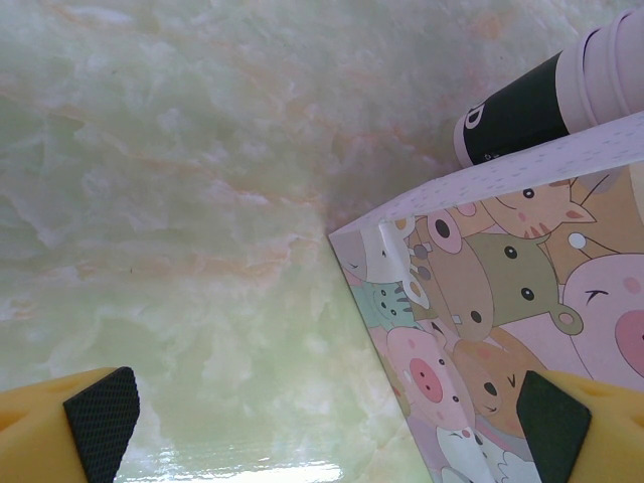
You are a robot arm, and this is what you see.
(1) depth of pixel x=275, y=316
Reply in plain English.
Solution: The depth of pixel x=275, y=316 is 23.4 centimeters.
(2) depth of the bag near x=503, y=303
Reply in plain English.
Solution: The depth of the bag near x=503, y=303 is 16.6 centimeters.
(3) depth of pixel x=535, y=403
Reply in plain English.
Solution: The depth of pixel x=535, y=403 is 8.7 centimeters.
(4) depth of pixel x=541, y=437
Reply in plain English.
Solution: The depth of pixel x=541, y=437 is 8.5 centimeters.
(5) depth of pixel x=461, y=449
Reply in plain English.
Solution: The depth of pixel x=461, y=449 is 23.4 centimeters.
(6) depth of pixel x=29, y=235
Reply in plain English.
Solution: The depth of pixel x=29, y=235 is 18.0 centimeters.
